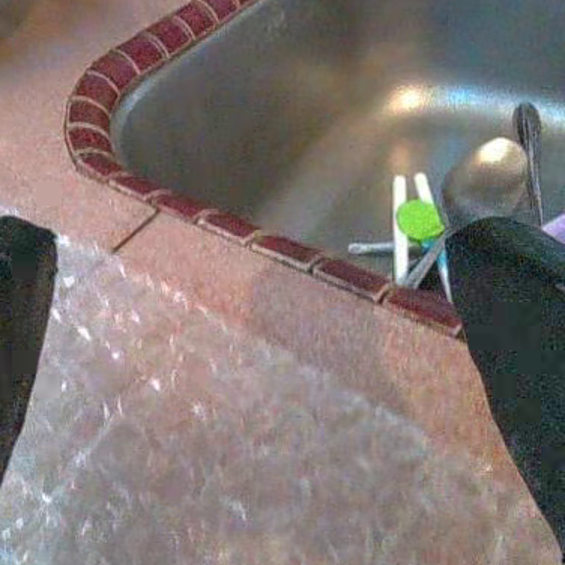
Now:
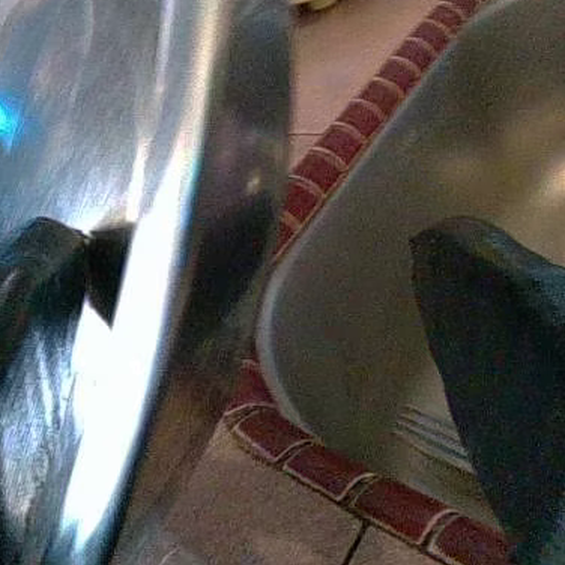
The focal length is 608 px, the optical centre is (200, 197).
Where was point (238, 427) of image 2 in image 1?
[81, 160]
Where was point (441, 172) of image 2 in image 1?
[301, 60]
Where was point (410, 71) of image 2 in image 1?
out of view
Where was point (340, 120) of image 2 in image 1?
out of view
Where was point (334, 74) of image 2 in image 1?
out of view
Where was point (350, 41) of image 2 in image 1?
out of view
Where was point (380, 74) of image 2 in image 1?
out of view
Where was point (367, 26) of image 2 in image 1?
out of view
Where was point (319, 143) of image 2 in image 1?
out of view
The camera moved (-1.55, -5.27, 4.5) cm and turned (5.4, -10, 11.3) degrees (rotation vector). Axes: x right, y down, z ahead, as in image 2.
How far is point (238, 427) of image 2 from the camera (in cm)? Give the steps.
In image 1: (81, 160)
Lens distortion: small
Without the rotation = (81, 160) rotated by (-5.4, 10, -11.3) degrees = (189, 231)
Disparity in y = 231 − 427 = -196 px
Pixels from centre = 231 − 197 = 34 px
Depth = (focal length × move down − pixels from centre × move ahead) ÷ disparity = (608 × (-5.27) − 34 × 4.5) ÷ (-196) = (-3204.16 − 153) ÷ (-196) = -3357.16 ÷ (-196) = 17.1 cm
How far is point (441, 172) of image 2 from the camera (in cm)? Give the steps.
In image 1: (301, 60)
Lens distortion: small
Without the rotation = (301, 60) rotated by (-5.4, 10, -11.3) degrees = (386, 87)
Disparity in y = 87 − 172 = -85 px
Pixels from centre = 87 − 197 = -110 px
Depth = (focal length × move down − pixels from centre × move ahead) ÷ disparity = (608 × (-5.27) − (-110) × 4.5) ÷ (-85) = (-3204.16 − (-495)) ÷ (-85) = -2709.16 ÷ (-85) = 31.9 cm
